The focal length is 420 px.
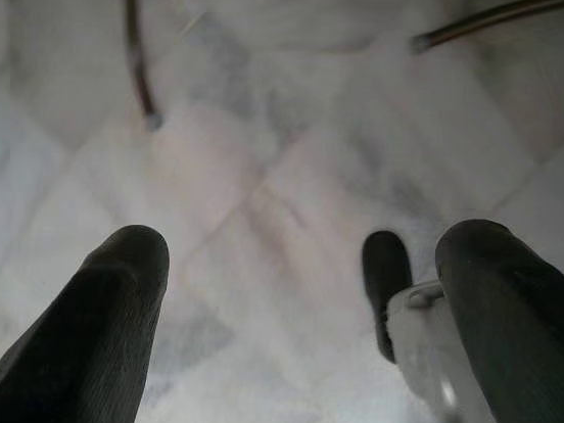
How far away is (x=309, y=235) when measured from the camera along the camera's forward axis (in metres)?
0.621

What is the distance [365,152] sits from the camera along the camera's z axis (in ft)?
2.039

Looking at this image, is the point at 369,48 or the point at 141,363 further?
the point at 369,48

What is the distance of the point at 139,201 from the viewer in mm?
651

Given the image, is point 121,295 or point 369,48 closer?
point 121,295

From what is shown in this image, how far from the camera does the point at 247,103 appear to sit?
64.4 centimetres

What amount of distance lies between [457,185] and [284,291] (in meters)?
0.294

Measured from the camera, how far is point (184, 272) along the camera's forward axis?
2.090 ft

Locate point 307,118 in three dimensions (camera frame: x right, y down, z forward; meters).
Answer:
(0.037, -0.141, 0.634)

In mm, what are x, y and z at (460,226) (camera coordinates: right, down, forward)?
(43, 4, 102)

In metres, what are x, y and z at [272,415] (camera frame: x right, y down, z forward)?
(-0.015, 0.302, 0.608)

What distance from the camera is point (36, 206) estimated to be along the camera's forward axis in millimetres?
676

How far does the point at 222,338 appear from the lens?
62.4 cm

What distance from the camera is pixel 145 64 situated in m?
0.672

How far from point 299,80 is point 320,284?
309 mm

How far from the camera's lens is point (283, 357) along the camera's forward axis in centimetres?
61.2

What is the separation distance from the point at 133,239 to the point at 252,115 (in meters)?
0.572

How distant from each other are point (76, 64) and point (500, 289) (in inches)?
31.54

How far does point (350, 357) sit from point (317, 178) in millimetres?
266

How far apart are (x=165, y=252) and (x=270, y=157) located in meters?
0.544
